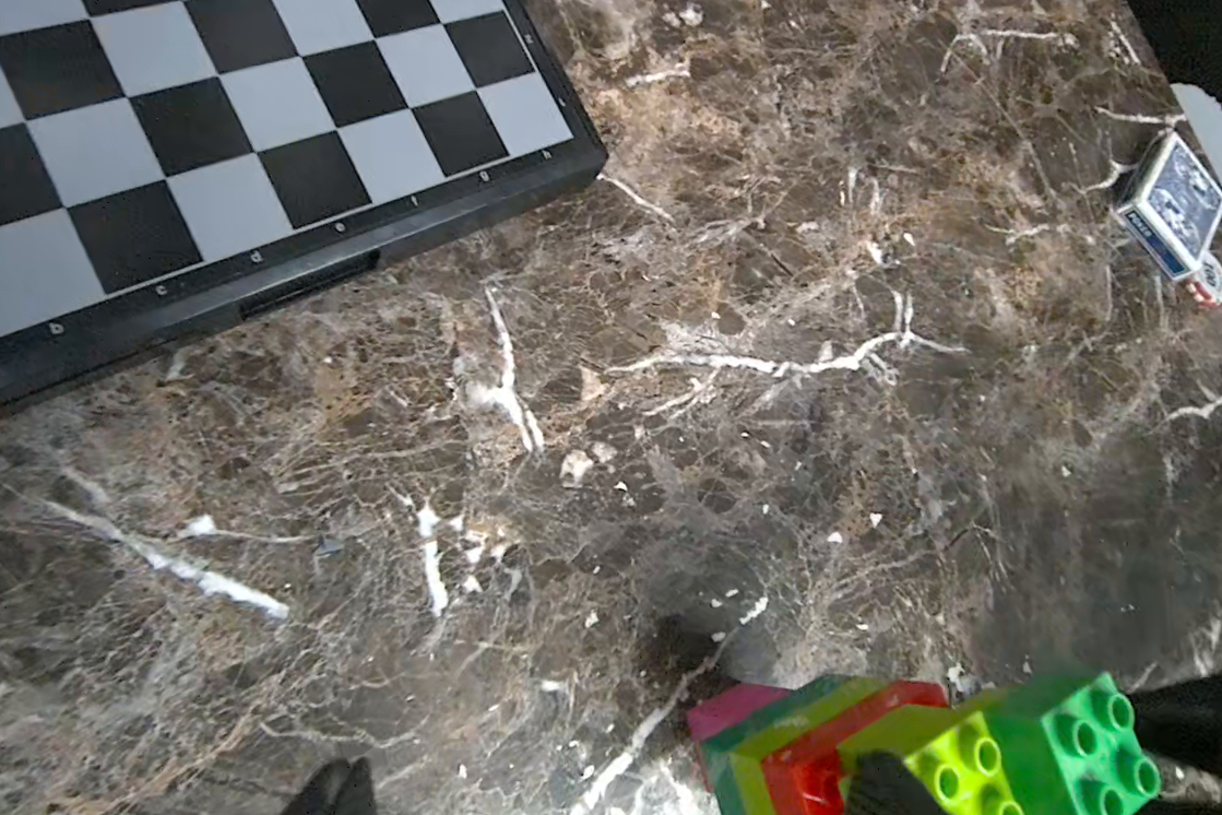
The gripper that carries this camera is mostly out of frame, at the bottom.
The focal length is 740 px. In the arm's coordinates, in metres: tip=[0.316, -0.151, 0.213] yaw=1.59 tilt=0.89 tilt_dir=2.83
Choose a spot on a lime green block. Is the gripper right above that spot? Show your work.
Lime green block: at (908, 777)
Going straight down, the gripper lands at: (397, 706)
Error right in the image ~ 0.030 m
Error up in the image ~ 0.001 m
Image right, in the arm's axes = (cos(yaw), sin(yaw)) = (cos(1.59), sin(1.59)) = (-0.019, 1.000)
Image up, in the arm's axes = (-sin(yaw), cos(yaw)) = (-1.000, -0.019)
Move = error right * image right + error up * image up = 0.030 * (-0.019, 1.000) + 0.001 * (-1.000, -0.019) = (-0.002, 0.030) m
New position = tip + move = (0.316, -0.151) + (-0.002, 0.030) = (0.314, -0.121) m
Length of the move = sqrt((-0.002)**2 + 0.030**2) = 0.030 m
Lined up (within 0.02 m)? 0.030 >= 0.02, so no
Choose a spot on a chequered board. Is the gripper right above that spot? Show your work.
Chequered board: at (113, 118)
Going straight down, the gripper lands at: (397, 706)
Error right in the image ~ -0.117 m
Error up in the image ~ 0.181 m
Image right, in the arm's axes = (cos(yaw), sin(yaw)) = (cos(1.59), sin(1.59)) = (-0.019, 1.000)
Image up, in the arm's axes = (-sin(yaw), cos(yaw)) = (-1.000, -0.019)
Move = error right * image right + error up * image up = -0.117 * (-0.019, 1.000) + 0.181 * (-1.000, -0.019) = (-0.179, -0.120) m
New position = tip + move = (0.316, -0.151) + (-0.179, -0.120) = (0.137, -0.271) m
Length of the move = sqrt((-0.179)**2 + (-0.120)**2) = 0.216 m
Lined up (within 0.02 m)? 0.216 >= 0.02, so no
